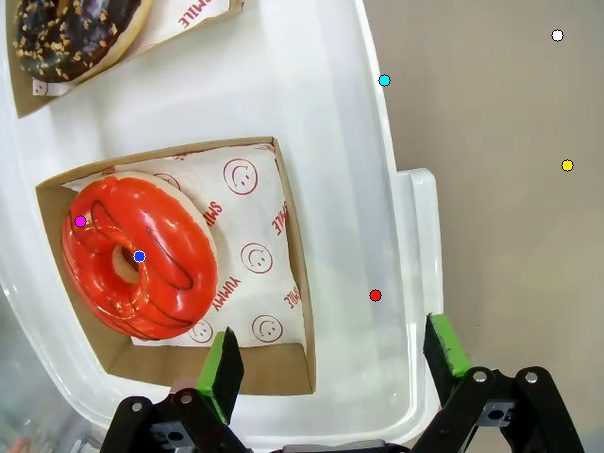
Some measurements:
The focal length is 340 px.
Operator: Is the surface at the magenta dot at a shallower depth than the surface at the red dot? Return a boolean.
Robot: True
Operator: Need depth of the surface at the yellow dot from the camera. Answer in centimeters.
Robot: 14.7 cm.
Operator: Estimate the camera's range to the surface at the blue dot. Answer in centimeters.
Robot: 14.7 cm.
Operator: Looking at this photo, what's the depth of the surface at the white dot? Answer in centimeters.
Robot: 12.3 cm.
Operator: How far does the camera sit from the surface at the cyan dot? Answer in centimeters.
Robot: 14.7 cm.
